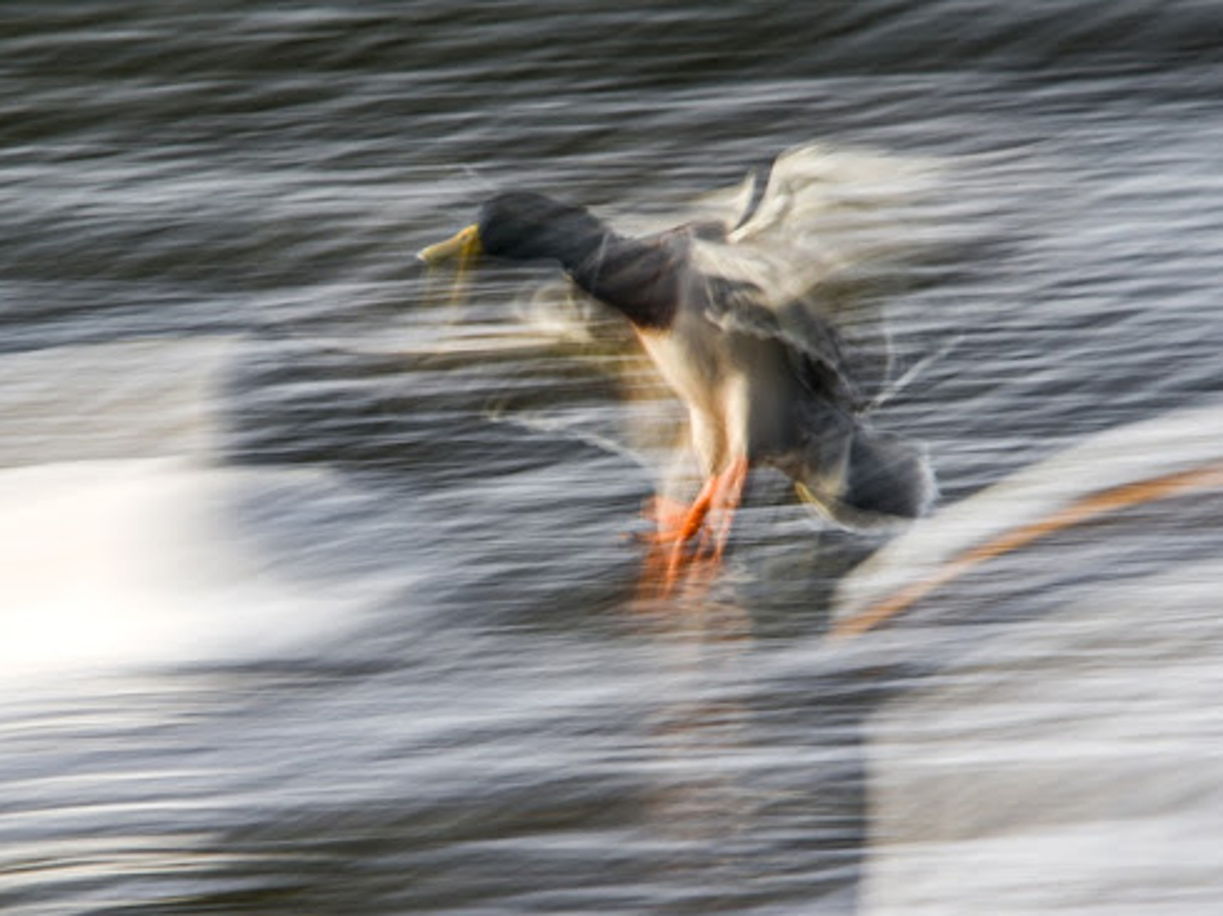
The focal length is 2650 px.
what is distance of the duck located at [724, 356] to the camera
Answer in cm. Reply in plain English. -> The z-distance from the camera to the duck located at [724, 356] is 171 cm.
